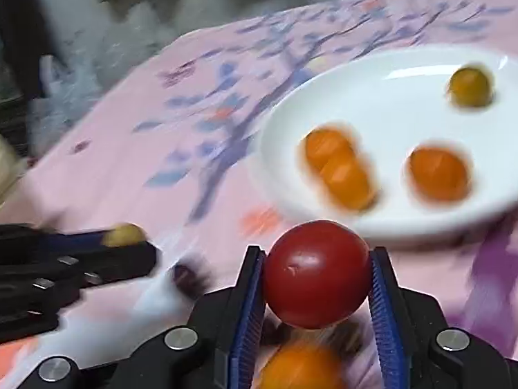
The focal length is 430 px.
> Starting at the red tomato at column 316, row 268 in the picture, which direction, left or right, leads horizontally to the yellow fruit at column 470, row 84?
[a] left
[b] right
b
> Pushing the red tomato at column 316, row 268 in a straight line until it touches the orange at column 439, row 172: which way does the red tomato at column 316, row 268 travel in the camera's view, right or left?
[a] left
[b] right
b
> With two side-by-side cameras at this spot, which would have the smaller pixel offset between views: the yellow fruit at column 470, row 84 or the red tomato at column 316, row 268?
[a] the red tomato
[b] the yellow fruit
b
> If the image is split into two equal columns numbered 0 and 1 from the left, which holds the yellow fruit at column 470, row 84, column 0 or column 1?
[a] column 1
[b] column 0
a
